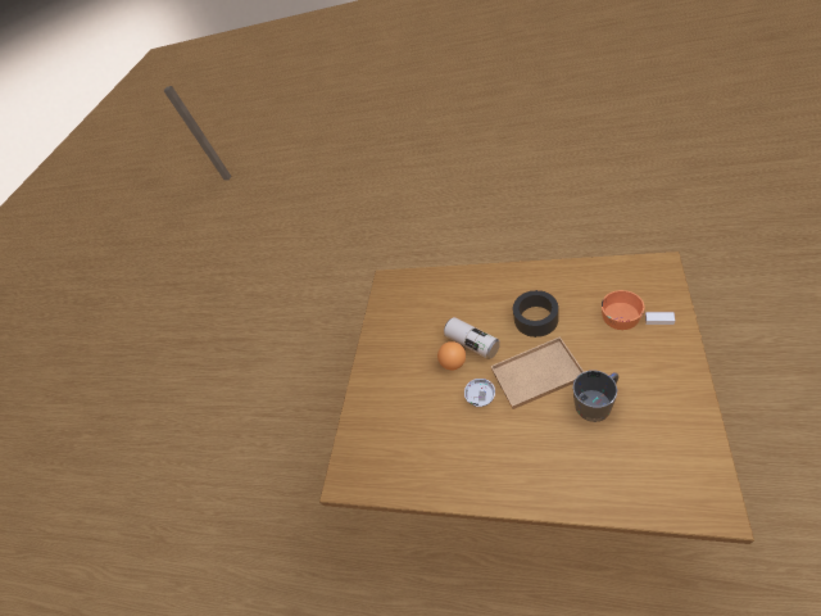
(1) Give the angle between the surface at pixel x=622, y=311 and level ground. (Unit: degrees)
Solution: about 1 deg
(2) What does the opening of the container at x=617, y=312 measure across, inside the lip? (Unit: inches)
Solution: about 3.3 in
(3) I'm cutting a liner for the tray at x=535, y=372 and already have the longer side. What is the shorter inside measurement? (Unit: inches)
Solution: about 4.2 in
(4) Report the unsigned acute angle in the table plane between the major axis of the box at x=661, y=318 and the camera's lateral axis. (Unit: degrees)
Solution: about 11 deg
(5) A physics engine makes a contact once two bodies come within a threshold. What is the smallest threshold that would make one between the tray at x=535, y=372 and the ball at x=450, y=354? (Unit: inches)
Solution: about 2.4 in
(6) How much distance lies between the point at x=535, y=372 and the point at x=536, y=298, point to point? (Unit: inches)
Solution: about 7.5 in
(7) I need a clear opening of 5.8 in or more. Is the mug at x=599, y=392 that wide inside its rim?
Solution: no
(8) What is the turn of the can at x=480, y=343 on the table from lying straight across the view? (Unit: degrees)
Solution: about 40 deg
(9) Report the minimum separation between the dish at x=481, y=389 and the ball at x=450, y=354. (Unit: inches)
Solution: about 1.7 in
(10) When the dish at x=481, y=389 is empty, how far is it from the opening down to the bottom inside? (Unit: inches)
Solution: about 0.5 in
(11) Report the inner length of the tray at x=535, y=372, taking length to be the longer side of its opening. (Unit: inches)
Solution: about 6.7 in
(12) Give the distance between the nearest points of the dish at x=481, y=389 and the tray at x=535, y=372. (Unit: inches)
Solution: about 0.6 in
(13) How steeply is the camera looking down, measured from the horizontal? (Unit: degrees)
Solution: about 50 deg
